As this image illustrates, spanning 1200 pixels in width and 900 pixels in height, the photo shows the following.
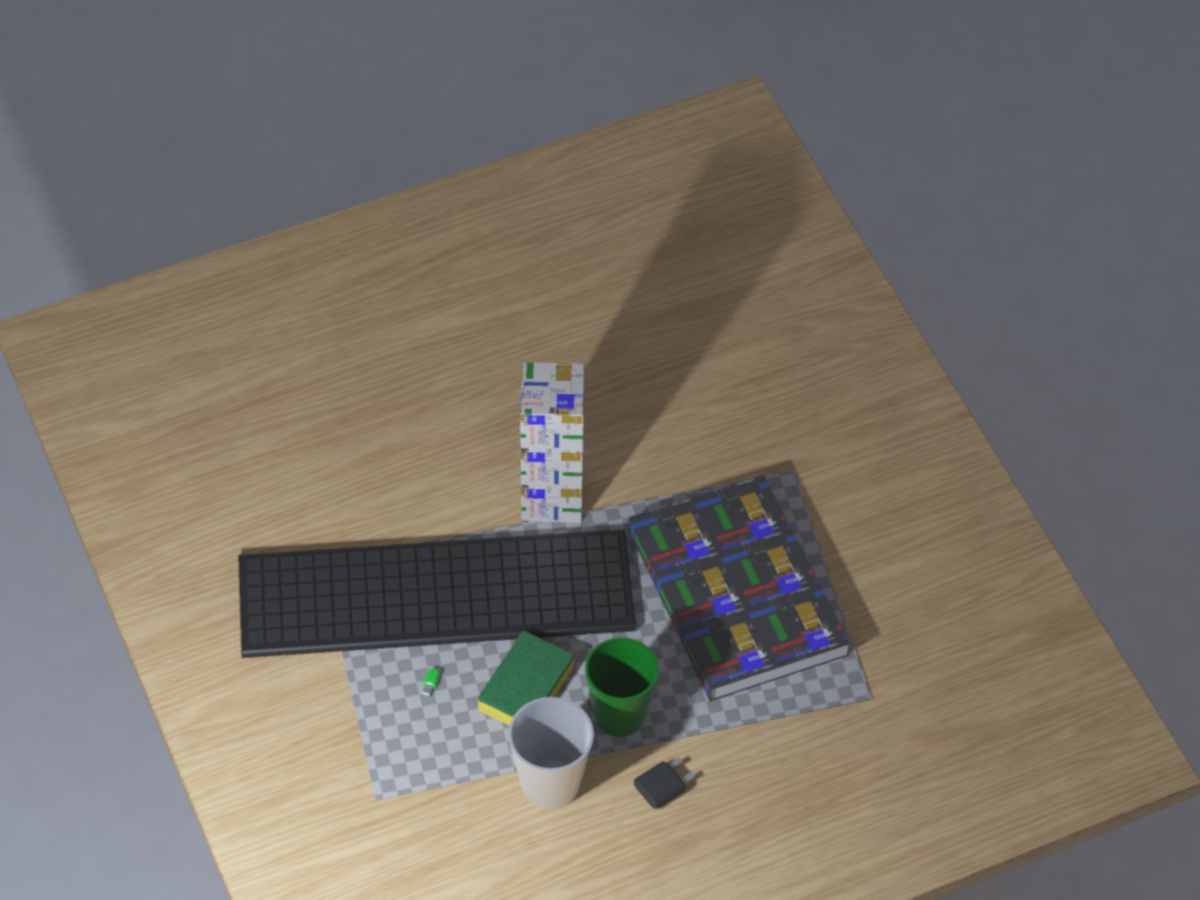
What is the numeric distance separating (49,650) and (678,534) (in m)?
1.103

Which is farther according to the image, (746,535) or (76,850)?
(76,850)

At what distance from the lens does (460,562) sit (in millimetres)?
3546

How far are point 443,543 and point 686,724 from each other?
1.150 ft

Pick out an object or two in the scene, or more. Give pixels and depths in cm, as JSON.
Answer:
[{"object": "cup", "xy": [621, 684], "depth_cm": 345.3}, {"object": "keyboard", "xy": [434, 593], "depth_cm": 352.1}]

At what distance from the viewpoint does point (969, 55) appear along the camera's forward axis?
4922mm

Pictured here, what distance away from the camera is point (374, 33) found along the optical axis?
194.09 inches

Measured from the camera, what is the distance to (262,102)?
4844 millimetres

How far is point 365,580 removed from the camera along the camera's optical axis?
3533mm

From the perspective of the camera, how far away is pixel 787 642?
348.2cm

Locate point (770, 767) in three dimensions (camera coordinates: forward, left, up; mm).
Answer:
(3421, -183, -342)

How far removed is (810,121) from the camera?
483.9 centimetres

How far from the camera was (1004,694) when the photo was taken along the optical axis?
3.479 m

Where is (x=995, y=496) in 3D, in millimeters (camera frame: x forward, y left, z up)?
(3632, -452, -53)

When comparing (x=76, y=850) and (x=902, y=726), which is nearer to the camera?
(x=902, y=726)

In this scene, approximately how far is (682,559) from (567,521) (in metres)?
0.146

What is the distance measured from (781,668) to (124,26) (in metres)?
1.950
